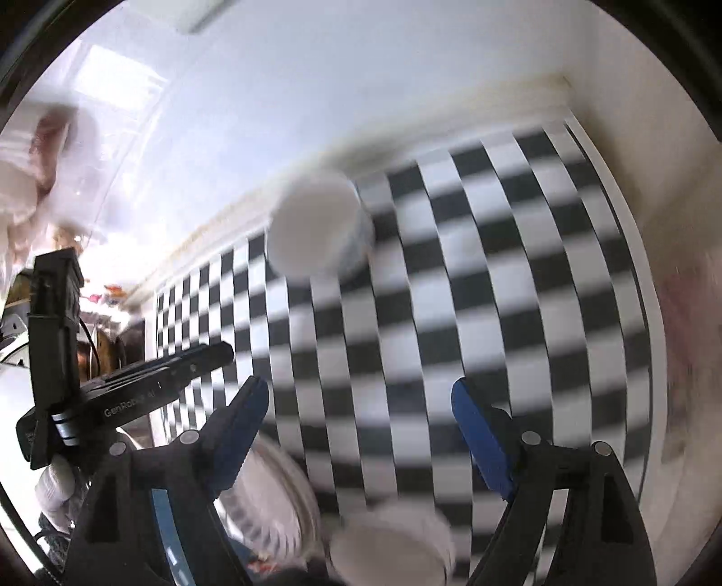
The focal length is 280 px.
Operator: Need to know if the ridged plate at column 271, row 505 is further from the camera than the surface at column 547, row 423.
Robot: yes
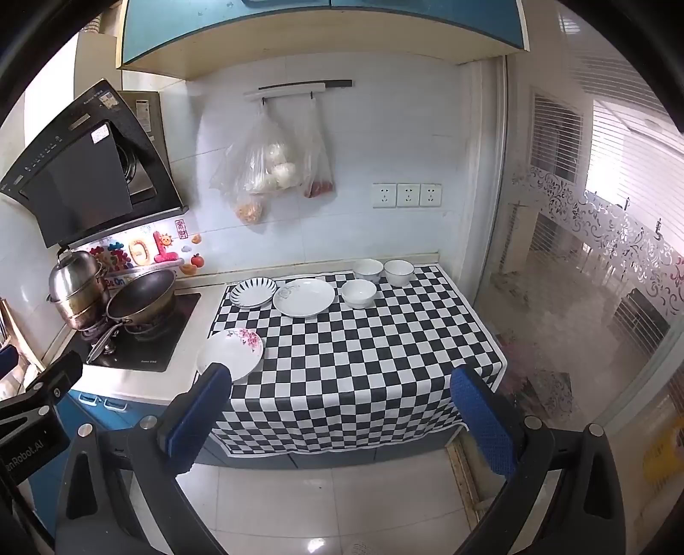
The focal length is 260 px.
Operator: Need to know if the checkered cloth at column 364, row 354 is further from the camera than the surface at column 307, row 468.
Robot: no
